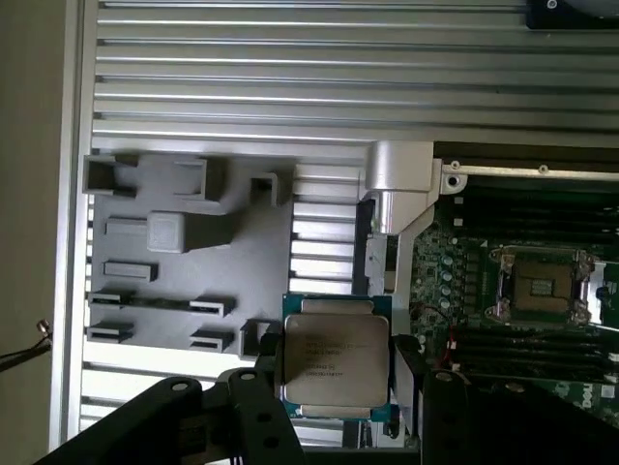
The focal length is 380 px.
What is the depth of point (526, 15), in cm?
37.8
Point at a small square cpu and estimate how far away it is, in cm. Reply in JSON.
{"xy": [336, 338], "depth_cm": 14.1}
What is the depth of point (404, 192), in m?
0.23
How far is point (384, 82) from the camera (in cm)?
38.9
